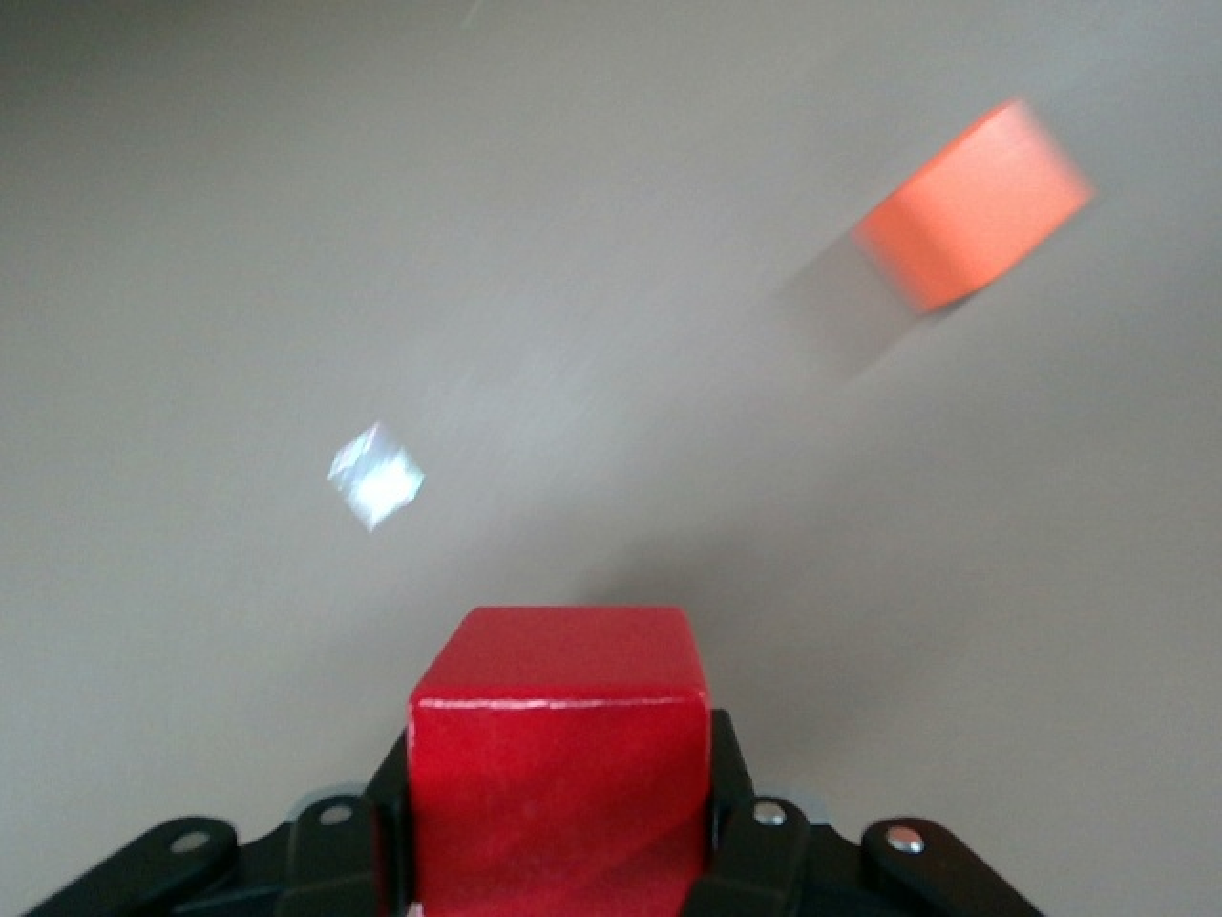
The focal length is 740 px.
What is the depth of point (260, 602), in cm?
30.0
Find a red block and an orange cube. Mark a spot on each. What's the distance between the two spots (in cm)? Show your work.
Red block: at (558, 721), depth ≈ 12.0 cm
Orange cube: at (1003, 186), depth ≈ 27.4 cm
Gap across the image ≈ 21.2 cm
Depth gap = 27.4 - 12.0 = 15.4 cm
Straight-line distance = √(gap across the image² + depth gap²) = √(21.2² + 15.4²) = 26.2 cm
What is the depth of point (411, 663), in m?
0.304
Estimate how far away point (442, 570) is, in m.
0.305
